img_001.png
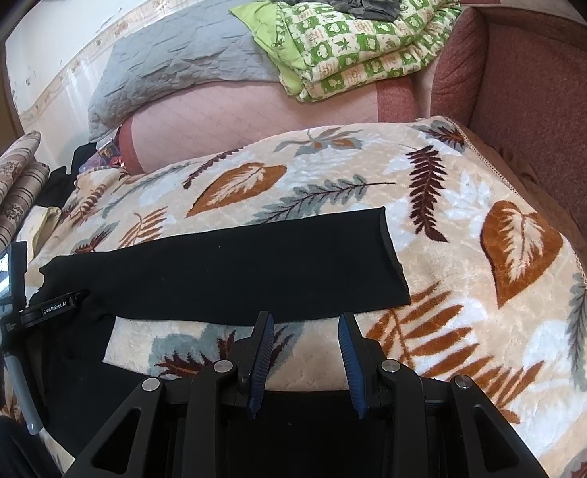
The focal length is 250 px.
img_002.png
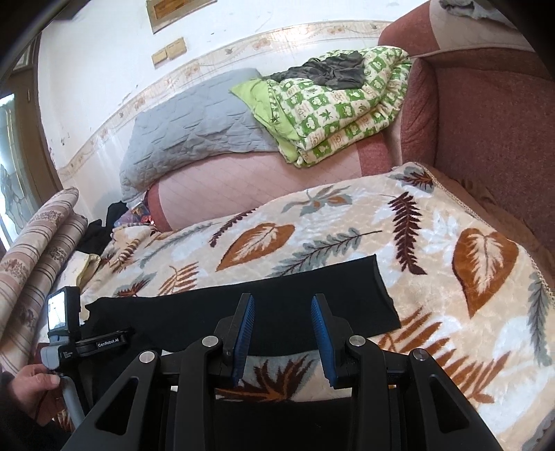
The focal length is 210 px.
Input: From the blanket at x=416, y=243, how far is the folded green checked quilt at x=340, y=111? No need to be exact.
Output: 34 centimeters
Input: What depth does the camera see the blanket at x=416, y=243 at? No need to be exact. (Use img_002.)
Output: 28 centimeters
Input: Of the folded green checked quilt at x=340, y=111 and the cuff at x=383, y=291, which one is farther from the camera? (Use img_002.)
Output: the folded green checked quilt
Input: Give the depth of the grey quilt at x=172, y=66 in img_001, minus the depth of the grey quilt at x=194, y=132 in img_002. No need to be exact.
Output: -9 centimeters
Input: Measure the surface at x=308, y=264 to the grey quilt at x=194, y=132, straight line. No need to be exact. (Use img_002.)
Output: 50 centimeters
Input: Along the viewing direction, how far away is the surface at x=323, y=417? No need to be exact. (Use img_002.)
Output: 14 centimeters
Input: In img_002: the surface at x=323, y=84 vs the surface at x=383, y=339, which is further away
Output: the surface at x=323, y=84
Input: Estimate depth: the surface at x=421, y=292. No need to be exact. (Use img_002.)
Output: 21 centimeters
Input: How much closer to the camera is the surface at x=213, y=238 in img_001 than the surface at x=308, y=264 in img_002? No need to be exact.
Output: 4 centimeters
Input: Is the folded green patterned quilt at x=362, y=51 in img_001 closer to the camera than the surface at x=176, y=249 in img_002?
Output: yes
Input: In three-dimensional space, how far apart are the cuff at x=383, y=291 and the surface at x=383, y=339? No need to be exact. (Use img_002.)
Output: 5 centimeters
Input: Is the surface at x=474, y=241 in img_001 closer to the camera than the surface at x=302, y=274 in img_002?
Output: yes
